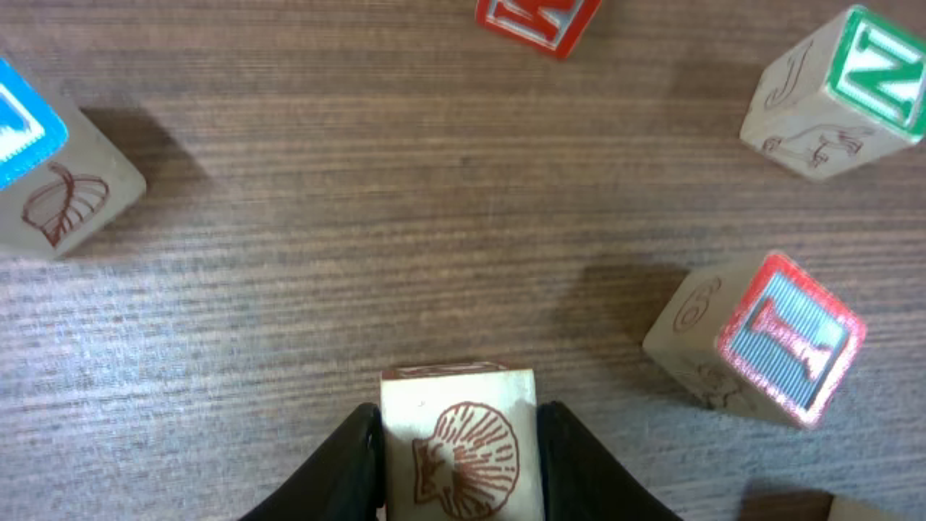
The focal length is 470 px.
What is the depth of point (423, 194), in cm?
12.9
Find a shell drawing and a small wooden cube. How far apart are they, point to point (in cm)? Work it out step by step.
Shell drawing: pixel (468, 458), depth ≈ 8.9 cm
Small wooden cube: pixel (457, 407), depth ≈ 9.1 cm
Difference across the image ≈ 0.9 cm
Depth difference = 9.1 - 8.9 = 0.2 cm
Total distance = sqrt(difference across the image^2 + depth difference^2) = sqrt(0.9^2 + 0.2^2) = 0.9 cm
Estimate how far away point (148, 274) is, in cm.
11.4
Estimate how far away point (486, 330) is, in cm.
12.5
